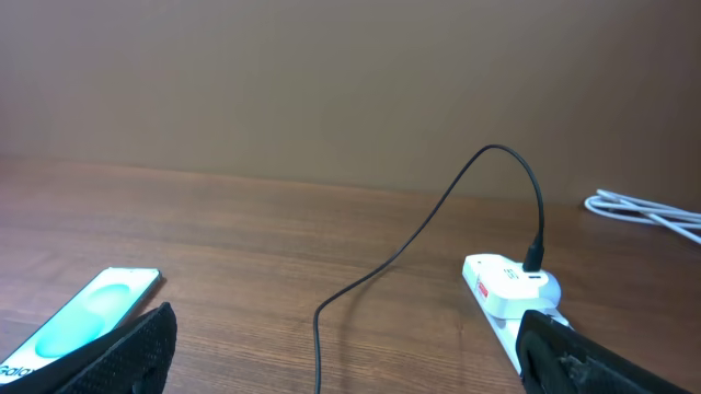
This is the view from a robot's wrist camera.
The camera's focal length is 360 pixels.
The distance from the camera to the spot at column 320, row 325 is 338 mm.
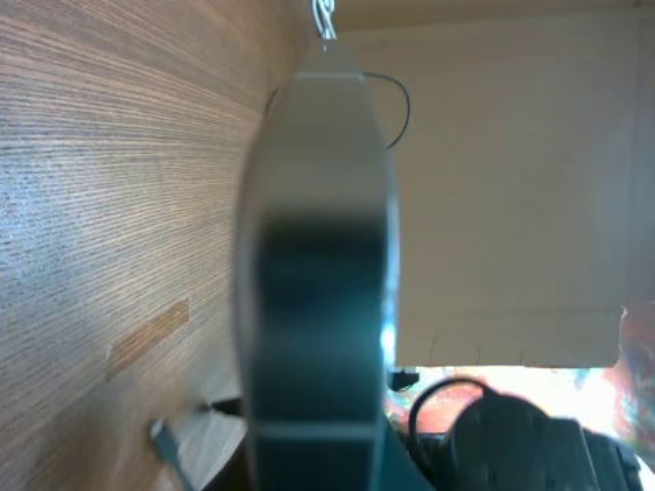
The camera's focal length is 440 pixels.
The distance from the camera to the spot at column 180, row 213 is 285 mm.
